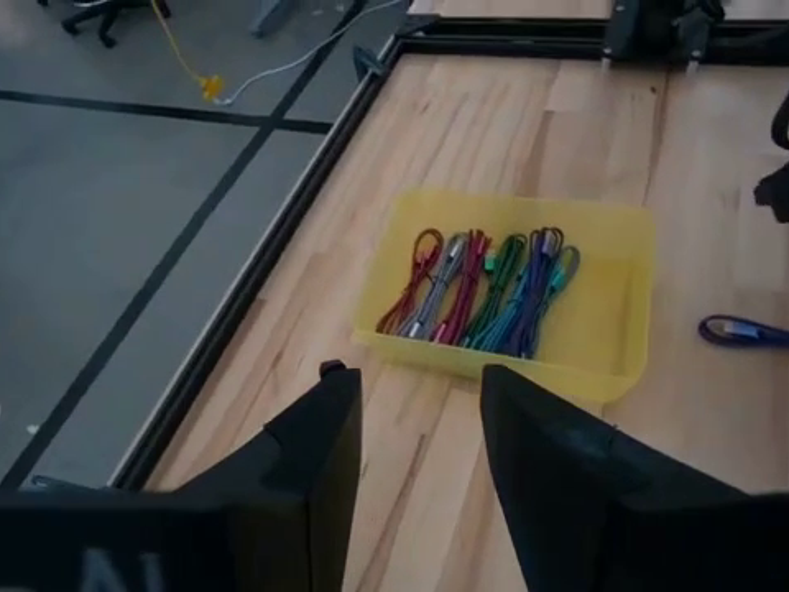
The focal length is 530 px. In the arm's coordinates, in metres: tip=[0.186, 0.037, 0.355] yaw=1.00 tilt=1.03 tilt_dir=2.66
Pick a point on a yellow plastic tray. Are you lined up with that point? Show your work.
Yellow plastic tray: at (585, 364)
Spot straight below the gripper: below the image
Gap right in the image ≈ 0.128 m
Gap up in the image ≈ 0.214 m
Image right, in the arm's axes = (cos(yaw), sin(yaw)) = (cos(1.00), sin(1.00)) = (0.540, 0.841)
Image up, in the arm's axes = (-sin(yaw), cos(yaw)) = (-0.841, 0.540)
Move = gap right × image right + gap up × image up = 0.128 × (0.540, 0.841) + 0.214 × (-0.841, 0.540) = (-0.111, 0.223) m
Target = tip + move = (0.186, 0.037) + (-0.111, 0.223) = (0.075, 0.260) m
Length of the move = √((-0.111)² + 0.223²) = 0.249 m
Lined up (within 0.02 m)? 0.249 ≥ 0.02, so no
